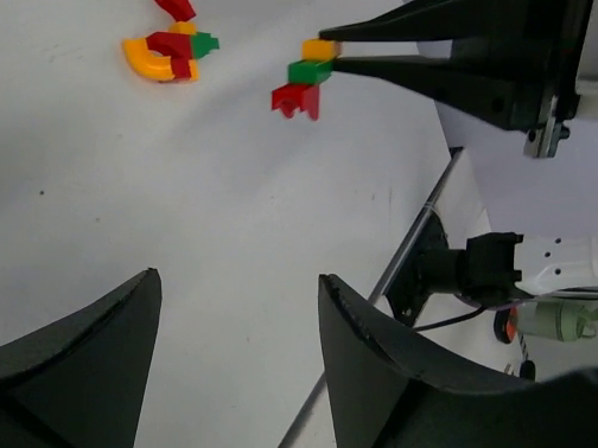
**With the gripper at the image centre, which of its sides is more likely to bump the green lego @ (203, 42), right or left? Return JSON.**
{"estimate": "left"}

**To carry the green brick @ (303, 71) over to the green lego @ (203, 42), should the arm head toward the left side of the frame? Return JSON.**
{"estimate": "yes"}

